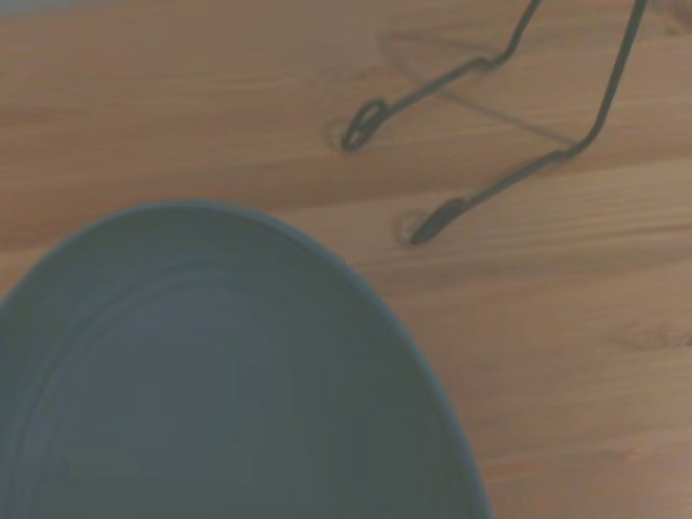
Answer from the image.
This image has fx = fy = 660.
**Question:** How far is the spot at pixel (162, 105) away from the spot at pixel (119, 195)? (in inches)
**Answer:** 2.4 inches

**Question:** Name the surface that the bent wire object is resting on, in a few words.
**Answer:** a wooden surface

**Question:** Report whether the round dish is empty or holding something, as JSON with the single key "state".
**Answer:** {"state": "empty"}

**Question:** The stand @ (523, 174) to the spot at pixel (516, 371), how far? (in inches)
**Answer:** 4.4 inches

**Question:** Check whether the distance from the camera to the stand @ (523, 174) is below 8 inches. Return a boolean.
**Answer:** False

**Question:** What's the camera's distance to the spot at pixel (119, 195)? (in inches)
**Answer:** 15.3 inches

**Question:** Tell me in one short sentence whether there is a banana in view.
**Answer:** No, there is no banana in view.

